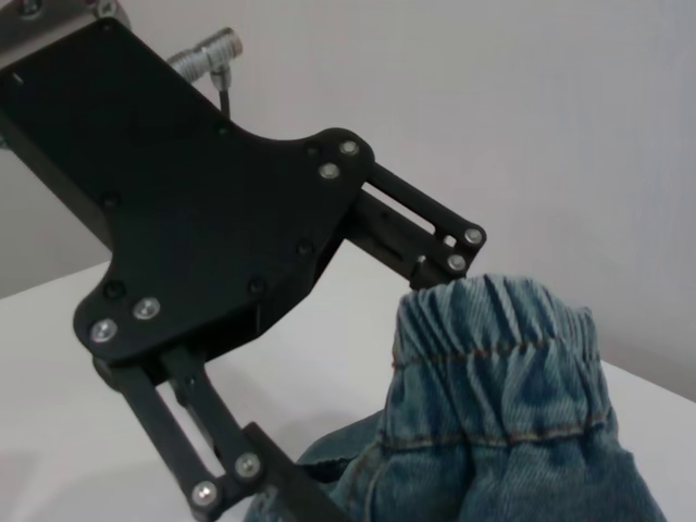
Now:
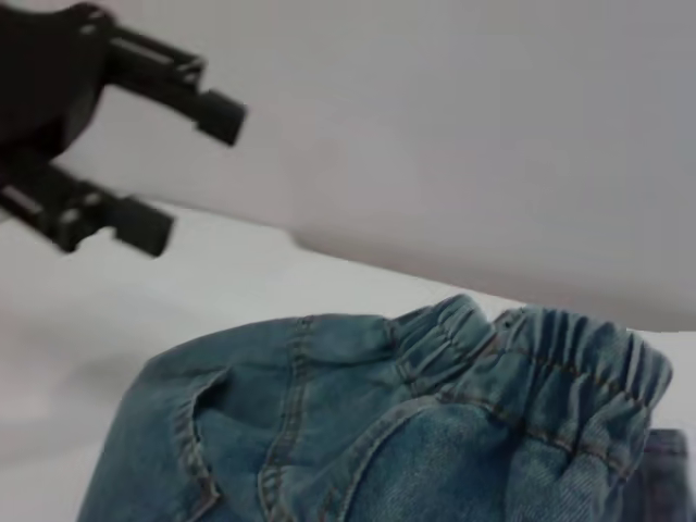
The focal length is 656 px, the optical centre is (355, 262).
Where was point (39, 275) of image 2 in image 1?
hidden
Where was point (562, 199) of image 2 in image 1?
out of view
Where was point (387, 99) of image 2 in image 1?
[595, 174]
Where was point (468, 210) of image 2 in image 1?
[672, 304]
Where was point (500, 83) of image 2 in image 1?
out of view
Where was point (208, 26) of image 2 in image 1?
[411, 75]
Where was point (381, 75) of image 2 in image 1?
[592, 148]
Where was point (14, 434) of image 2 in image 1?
hidden
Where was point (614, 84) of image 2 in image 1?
out of view
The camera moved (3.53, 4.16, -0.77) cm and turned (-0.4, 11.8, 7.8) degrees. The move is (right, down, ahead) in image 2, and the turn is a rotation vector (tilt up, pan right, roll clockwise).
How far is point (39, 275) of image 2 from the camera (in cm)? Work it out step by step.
Same point in image 1: hidden, so can't triangulate
Estimated depth ≈ 63.2 cm
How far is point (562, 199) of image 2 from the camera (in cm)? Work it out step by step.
Same point in image 1: out of view, so can't triangulate
Estimated depth ≈ 44.0 cm
